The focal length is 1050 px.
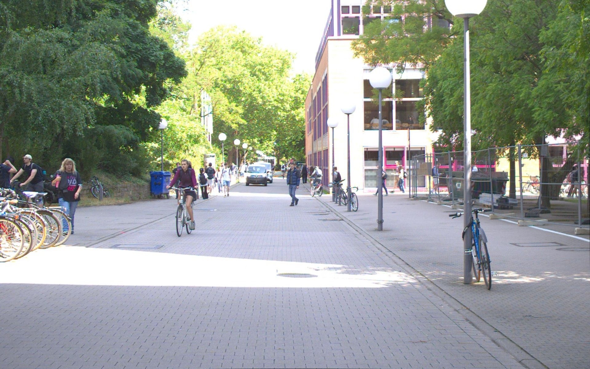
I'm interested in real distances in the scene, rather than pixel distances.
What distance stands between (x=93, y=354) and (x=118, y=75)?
2893 cm

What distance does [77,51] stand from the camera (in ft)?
135

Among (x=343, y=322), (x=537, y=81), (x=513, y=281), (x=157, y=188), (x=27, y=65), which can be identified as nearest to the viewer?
(x=343, y=322)

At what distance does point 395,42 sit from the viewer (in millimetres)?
43138

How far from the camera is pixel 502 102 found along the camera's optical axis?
1104 inches

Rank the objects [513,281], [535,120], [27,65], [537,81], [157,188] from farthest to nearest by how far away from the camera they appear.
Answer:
[157,188], [27,65], [535,120], [537,81], [513,281]

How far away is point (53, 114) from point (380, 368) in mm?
27552

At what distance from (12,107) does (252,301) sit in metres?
23.2

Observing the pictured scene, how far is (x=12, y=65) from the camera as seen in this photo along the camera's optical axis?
34091 mm

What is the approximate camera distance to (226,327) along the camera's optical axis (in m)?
10.5

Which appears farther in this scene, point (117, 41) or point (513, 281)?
point (117, 41)

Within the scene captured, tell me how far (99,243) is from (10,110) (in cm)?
1419

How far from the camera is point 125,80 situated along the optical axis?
1753 inches

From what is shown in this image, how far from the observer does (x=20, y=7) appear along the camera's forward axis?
34.1 metres

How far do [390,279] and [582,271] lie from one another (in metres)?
2.89

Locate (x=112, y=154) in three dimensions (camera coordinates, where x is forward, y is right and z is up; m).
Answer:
(44.87, -7.70, 1.12)

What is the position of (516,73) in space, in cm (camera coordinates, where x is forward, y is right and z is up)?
(3364, 713, 342)

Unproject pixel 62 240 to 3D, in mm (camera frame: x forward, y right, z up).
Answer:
(19056, -4169, -1067)

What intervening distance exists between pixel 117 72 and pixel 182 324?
27.4 meters

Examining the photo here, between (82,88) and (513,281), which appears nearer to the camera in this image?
(513,281)

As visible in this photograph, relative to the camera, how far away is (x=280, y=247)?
21.0 metres

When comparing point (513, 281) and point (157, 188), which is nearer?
point (513, 281)

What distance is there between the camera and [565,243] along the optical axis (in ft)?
68.5
